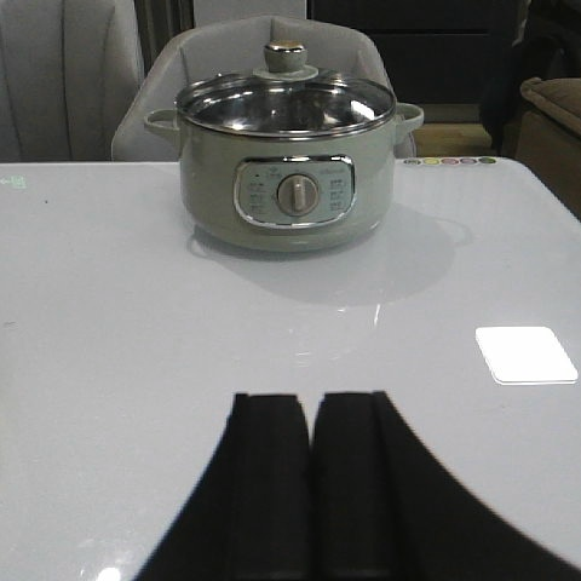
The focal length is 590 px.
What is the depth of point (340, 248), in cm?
66.9
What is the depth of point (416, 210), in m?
0.755
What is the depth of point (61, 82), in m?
1.454
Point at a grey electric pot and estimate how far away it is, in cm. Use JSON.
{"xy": [286, 145], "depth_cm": 56.3}
